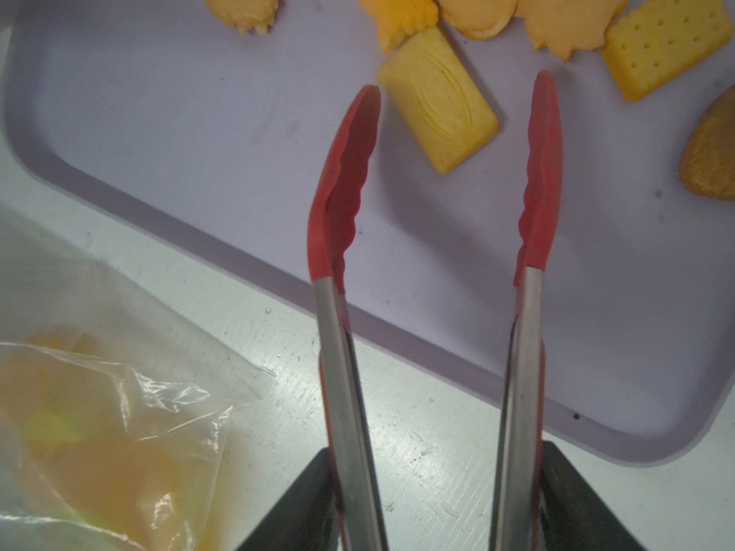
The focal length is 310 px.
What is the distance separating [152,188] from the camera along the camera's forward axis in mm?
185

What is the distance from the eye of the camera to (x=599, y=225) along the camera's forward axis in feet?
0.43

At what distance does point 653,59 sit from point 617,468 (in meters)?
0.17

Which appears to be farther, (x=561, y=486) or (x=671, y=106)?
(x=671, y=106)

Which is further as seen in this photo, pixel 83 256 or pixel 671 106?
pixel 83 256

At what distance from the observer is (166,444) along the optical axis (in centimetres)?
18.1

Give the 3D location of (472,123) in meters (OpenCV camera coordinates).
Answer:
(0.047, -0.062, 0.133)

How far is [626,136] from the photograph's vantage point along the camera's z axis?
0.12 meters

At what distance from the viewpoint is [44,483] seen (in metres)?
0.16

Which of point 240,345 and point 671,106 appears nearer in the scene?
point 671,106

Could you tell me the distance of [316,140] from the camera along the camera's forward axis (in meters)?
0.16

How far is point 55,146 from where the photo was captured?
19.7cm

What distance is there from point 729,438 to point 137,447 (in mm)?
296

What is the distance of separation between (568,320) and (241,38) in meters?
0.21

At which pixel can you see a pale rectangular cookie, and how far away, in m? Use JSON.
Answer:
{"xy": [438, 98], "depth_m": 0.135}

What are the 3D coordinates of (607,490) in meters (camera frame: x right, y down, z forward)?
(0.119, 0.100, 0.136)

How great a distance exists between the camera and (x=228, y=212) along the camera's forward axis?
0.577 feet

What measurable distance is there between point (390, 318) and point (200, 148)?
130 millimetres
